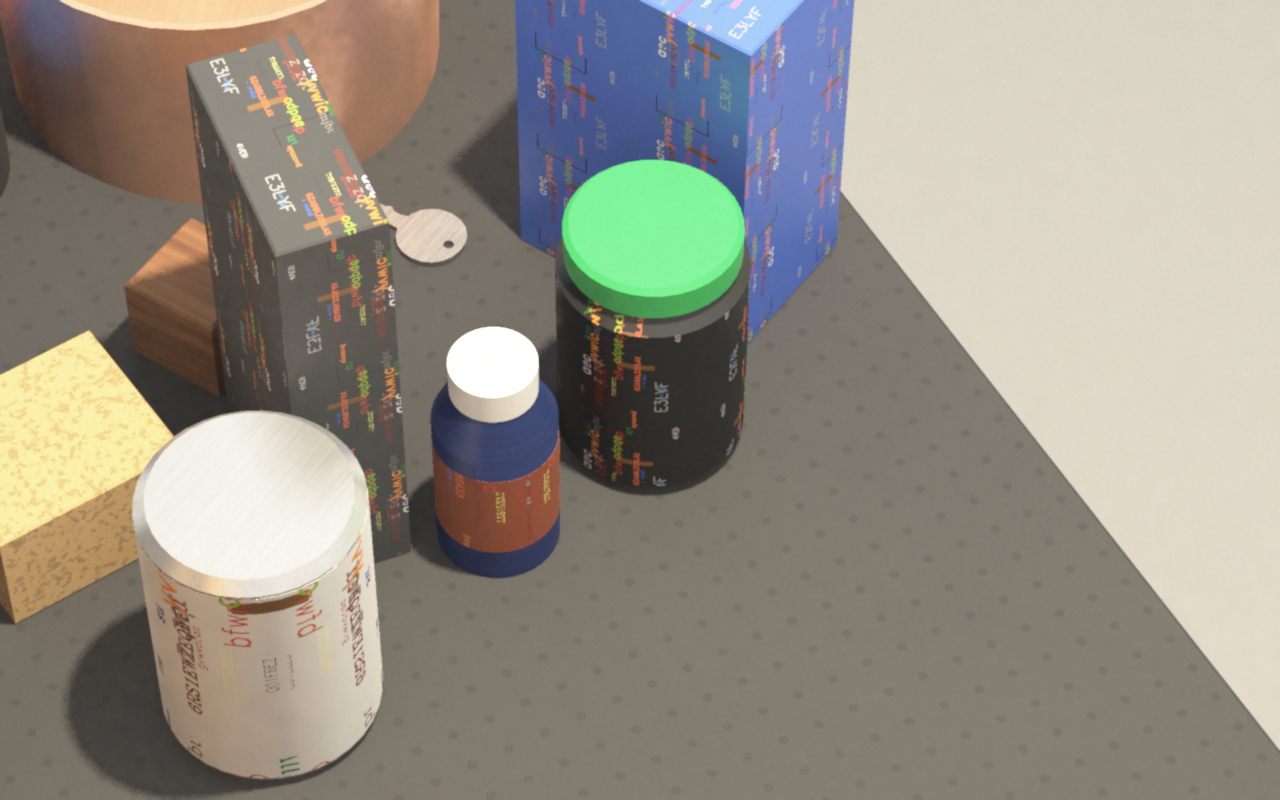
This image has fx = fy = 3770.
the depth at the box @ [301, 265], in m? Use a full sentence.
The estimated depth of the box @ [301, 265] from the camera is 1.17 m.
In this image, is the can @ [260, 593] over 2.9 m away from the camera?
no
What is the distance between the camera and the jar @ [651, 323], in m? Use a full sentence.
The camera sees the jar @ [651, 323] at a depth of 1.25 m.
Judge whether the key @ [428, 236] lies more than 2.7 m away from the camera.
no
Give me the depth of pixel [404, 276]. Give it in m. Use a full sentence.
Pixel [404, 276] lies at roughly 1.38 m from the camera.
